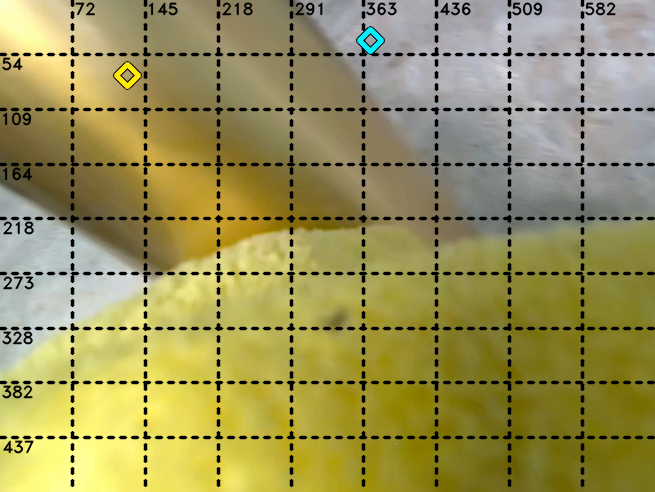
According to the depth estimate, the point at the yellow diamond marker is 7.4 centimeters from the camera.
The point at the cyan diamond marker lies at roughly 24.3 centimeters from the camera.
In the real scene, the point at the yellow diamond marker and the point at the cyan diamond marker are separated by 20.0 centimeters, point to point.
